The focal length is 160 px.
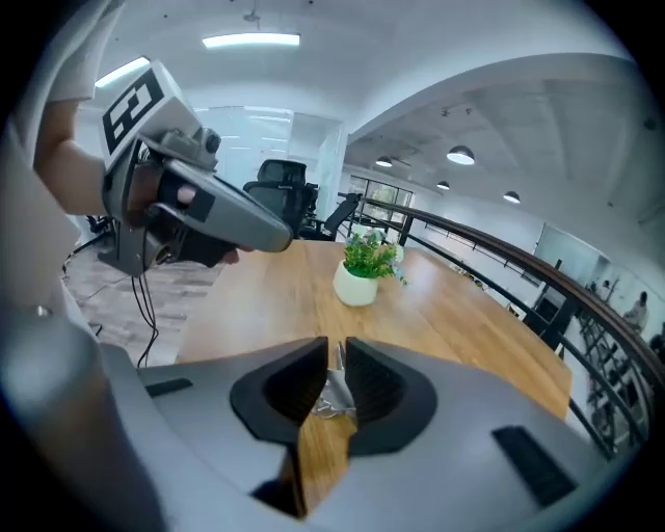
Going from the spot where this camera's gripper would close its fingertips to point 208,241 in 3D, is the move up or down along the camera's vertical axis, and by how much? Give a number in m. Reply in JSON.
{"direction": "up", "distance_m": 0.071}

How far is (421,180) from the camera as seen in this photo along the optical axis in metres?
5.210

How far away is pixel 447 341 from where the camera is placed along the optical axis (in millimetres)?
288

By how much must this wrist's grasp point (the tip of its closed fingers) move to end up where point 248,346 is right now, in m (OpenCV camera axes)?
(-0.143, 0.094, 0.123)

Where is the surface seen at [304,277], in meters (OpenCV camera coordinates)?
(-0.090, 0.049, 0.452)

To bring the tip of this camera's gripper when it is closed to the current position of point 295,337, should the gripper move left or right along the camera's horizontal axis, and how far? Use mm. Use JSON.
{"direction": "left", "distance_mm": 67}

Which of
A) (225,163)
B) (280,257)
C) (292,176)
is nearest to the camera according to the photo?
(280,257)

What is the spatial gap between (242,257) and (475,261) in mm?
6030

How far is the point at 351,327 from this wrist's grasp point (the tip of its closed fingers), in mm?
222

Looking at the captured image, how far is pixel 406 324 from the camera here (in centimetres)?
33.2

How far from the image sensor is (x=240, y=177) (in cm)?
242.8

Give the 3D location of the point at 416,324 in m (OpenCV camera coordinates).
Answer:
(0.191, 0.151, 0.333)

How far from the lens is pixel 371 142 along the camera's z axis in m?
4.461

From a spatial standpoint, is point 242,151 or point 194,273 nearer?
point 194,273

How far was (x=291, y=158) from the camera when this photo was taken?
307.9 centimetres

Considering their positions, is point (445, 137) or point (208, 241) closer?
point (208, 241)

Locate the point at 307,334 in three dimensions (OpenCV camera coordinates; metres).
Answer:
(-0.054, 0.138, 0.279)

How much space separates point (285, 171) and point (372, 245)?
887 mm

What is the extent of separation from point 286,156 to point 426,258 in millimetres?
2960

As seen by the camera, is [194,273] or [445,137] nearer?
[194,273]

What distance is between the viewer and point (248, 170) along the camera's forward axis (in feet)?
7.959

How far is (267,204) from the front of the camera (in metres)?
0.992

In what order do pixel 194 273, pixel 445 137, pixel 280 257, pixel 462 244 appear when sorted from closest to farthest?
1. pixel 280 257
2. pixel 194 273
3. pixel 445 137
4. pixel 462 244

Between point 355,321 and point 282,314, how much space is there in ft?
0.523

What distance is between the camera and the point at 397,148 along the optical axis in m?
4.348

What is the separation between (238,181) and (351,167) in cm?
400.4

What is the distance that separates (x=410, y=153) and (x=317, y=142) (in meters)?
3.391
